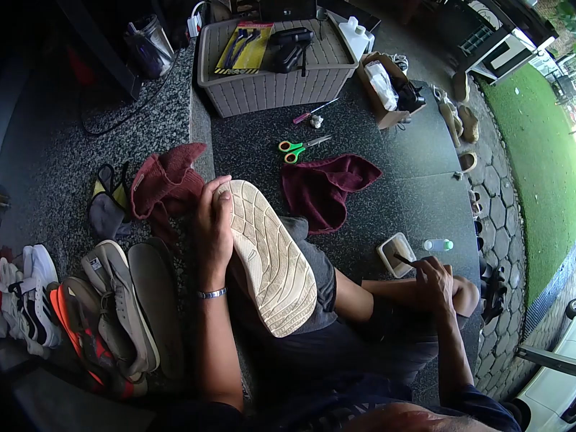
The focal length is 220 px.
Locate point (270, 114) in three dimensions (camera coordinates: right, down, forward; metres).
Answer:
(-0.056, -0.293, 0.597)

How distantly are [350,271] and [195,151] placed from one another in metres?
0.466

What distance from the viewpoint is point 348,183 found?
1.824 feet

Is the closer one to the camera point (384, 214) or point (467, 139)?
point (384, 214)

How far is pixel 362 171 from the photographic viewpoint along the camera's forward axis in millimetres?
569

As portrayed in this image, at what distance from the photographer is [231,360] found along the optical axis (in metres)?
0.310

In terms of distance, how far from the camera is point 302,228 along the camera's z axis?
0.429 metres

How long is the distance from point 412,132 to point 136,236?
996 mm

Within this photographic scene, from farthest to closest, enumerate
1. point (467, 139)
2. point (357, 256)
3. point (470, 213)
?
point (467, 139) > point (470, 213) > point (357, 256)

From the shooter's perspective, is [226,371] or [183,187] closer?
[226,371]

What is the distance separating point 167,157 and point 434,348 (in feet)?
2.422

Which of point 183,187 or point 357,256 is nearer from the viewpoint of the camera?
point 183,187

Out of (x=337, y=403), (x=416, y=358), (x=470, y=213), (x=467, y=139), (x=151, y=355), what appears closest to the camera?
(x=337, y=403)

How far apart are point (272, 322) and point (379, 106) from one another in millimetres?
661

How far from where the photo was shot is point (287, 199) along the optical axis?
1.831 ft

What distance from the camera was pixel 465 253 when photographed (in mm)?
730

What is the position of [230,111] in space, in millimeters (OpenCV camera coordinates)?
(-163, -289, 554)

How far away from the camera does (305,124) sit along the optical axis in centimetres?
59.5

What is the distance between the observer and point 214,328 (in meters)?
0.303

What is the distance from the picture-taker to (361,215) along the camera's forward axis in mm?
573

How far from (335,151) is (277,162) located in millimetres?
166

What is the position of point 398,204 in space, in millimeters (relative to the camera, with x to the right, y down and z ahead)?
(318, -34, 584)

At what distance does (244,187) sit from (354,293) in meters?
0.311
